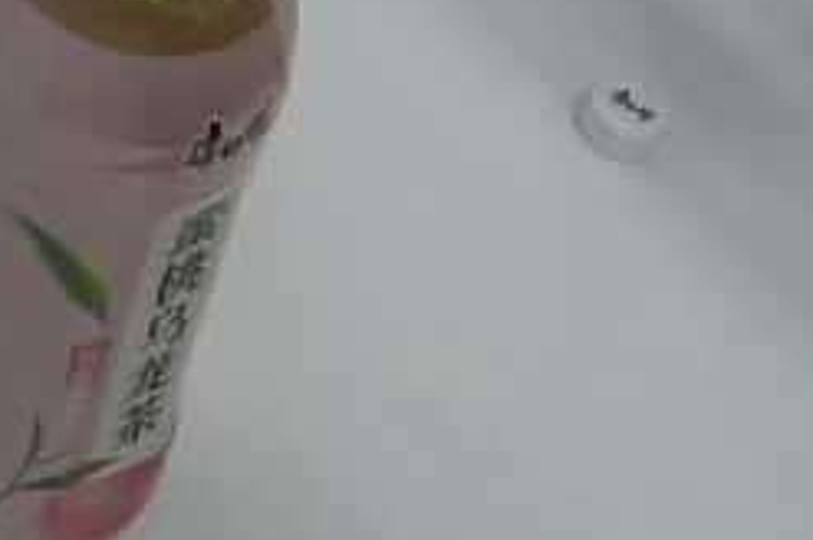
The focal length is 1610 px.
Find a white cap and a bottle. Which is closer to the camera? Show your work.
White cap: pixel (620, 116), depth ≈ 54.4 cm
Bottle: pixel (116, 21), depth ≈ 26.7 cm
Depths: 26.7 < 54.4
Closer to the camera: bottle
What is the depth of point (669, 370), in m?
0.479
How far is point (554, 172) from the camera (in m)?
0.523
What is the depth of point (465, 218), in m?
0.498
